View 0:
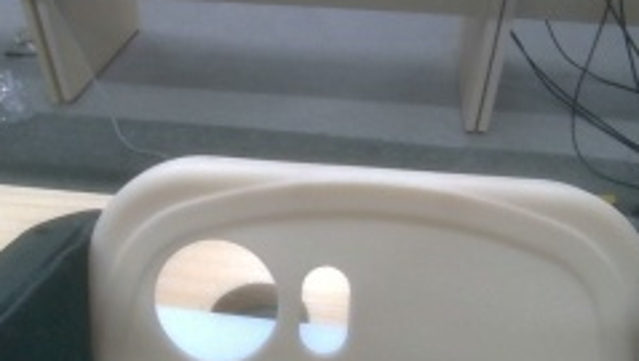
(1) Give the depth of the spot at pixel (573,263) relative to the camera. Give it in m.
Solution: About 0.07 metres
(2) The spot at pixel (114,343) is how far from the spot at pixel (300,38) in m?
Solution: About 2.09 metres
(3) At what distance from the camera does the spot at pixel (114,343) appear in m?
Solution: About 0.08 metres
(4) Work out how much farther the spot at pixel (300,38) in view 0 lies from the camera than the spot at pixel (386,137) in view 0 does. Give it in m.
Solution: About 0.50 metres
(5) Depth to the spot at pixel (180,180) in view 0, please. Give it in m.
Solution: About 0.07 metres
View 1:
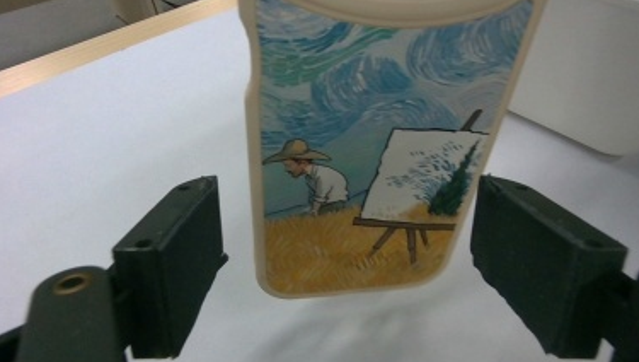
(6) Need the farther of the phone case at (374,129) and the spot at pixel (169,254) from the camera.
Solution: The phone case at (374,129)
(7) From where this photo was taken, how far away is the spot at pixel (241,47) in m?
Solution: About 0.35 metres
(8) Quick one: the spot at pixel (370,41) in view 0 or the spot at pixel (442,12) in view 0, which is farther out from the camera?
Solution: The spot at pixel (370,41) in view 0
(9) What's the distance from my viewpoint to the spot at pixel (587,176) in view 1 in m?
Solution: About 0.24 metres
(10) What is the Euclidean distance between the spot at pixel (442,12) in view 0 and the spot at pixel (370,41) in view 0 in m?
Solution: About 0.64 metres
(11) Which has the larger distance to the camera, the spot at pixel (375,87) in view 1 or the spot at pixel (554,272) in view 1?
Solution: The spot at pixel (375,87) in view 1
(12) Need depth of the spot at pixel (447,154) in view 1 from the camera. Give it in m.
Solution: About 0.12 metres
